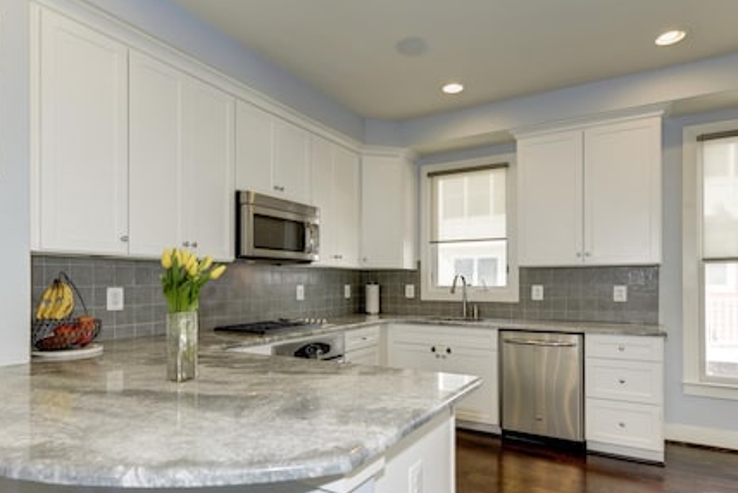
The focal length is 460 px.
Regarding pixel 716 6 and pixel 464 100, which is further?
pixel 464 100

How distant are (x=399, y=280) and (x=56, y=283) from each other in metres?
2.99

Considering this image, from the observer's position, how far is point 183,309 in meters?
1.32

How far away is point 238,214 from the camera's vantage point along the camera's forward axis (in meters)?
2.87

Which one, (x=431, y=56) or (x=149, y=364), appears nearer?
(x=149, y=364)

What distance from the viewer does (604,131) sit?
3.44m

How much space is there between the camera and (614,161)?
3.39 metres

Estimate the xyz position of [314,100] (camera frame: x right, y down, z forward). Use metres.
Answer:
(-0.41, -1.10, 3.60)

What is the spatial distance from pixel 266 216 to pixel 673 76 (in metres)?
2.88

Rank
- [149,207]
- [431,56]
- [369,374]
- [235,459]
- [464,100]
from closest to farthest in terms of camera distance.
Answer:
[235,459], [369,374], [149,207], [431,56], [464,100]

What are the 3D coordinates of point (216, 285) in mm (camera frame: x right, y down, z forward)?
(-1019, 269, 3099)

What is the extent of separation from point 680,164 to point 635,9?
1450 millimetres

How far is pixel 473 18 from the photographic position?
2.65 metres

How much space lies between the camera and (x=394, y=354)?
384 centimetres

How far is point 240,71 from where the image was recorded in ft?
9.60

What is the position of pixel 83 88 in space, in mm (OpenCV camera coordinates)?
(-1245, -681, 2098)

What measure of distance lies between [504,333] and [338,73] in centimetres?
226

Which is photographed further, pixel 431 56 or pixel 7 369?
pixel 431 56

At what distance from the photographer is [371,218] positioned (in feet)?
13.8

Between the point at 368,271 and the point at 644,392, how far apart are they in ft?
8.66

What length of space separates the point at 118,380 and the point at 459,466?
2278mm

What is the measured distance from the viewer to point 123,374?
1.47 metres

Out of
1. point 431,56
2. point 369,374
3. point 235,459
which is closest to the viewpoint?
point 235,459
